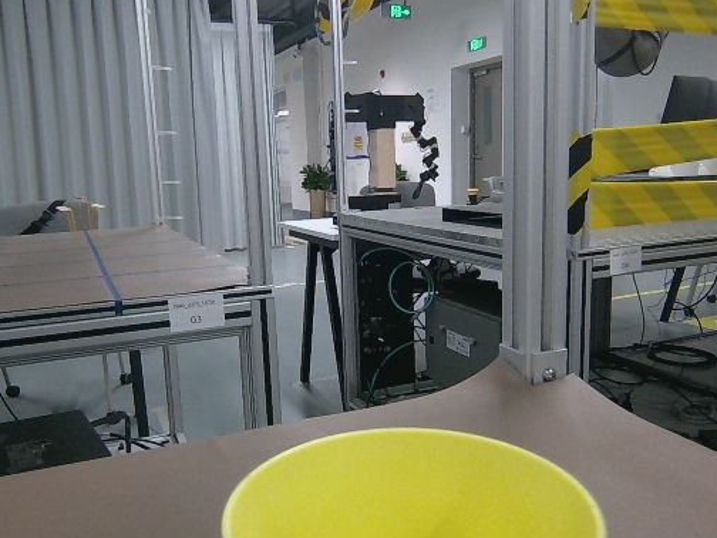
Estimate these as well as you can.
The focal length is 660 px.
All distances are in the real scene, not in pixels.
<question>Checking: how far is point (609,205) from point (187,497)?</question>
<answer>About 119.8 cm</answer>
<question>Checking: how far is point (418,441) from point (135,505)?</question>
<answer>About 19.7 cm</answer>
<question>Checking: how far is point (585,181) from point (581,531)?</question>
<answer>About 120.9 cm</answer>
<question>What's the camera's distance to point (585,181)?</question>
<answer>About 126.9 cm</answer>
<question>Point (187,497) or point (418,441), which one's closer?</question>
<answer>Point (418,441)</answer>
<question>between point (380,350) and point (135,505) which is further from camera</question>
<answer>Point (380,350)</answer>
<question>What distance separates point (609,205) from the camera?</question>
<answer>About 134.0 cm</answer>
